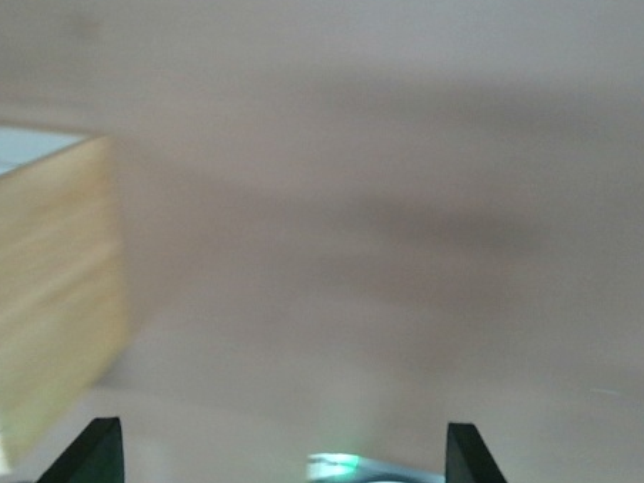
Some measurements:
Input: What's the distance to pixel (577,133) from the camera position? Roughly is fine.
Output: ~455 millimeters.
Input: From this vantage point, how far off is pixel (572,460)? Roughly is fine.
Output: ~595 millimeters.
Input: Can you tell how far pixel (633,298) is from the camera? Roughly is fine.
Output: ~505 millimeters.
Input: From pixel (187,147), how far is pixel (633,298)? Roughly is fine.
Output: ~444 millimeters.
Input: Guess how far pixel (187,147) is from the lens. Roughly is fine.
Output: ~537 millimeters.
Input: From the viewpoint of this shot, is pixel (128,76) under 220 millimeters away? (Y/N)
Output: N.
